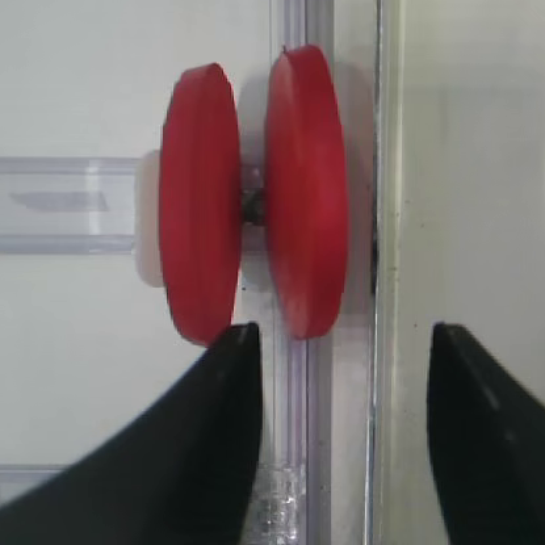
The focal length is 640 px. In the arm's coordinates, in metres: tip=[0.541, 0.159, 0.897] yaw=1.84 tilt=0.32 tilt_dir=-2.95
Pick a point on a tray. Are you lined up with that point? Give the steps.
Tray: pixel (384, 310)
Spot straight below the gripper: (341, 301)
Offset right in the picture ≈ 0.018 m
Offset up in the picture ≈ -0.018 m
Picture right, in the arm's axes = (cos(yaw), sin(yaw)) = (cos(1.84), sin(1.84)) = (-0.266, 0.964)
Picture up, in the arm's axes = (-sin(yaw), cos(yaw)) = (-0.964, -0.266)
Move = offset right * picture right + offset up * picture up = 0.018 * (-0.266, 0.964) + (-0.018) * (-0.964, -0.266) = (0.013, 0.022) m
New position = tip + move = (0.541, 0.159) + (0.013, 0.022) = (0.554, 0.181) m
Length of the move = sqrt(0.013^2 + 0.022^2) = 0.026 m
Lined up (within 0.02 m)? 0.026 >= 0.02, so no
